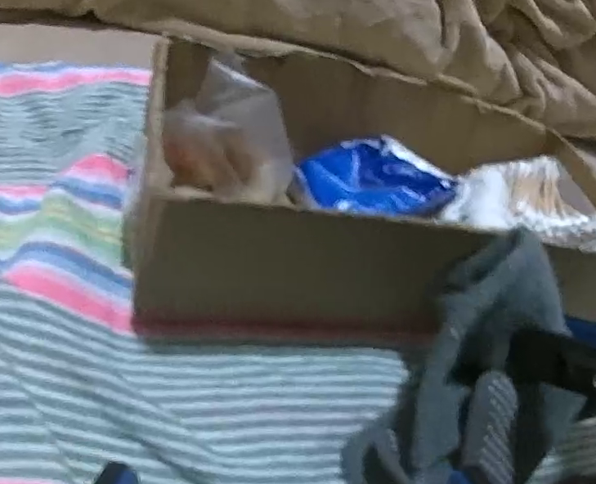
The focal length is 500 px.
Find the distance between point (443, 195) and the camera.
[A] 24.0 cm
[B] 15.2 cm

A

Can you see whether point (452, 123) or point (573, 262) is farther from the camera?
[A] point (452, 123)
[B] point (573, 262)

A

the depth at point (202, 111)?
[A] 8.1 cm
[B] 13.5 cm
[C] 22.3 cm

C

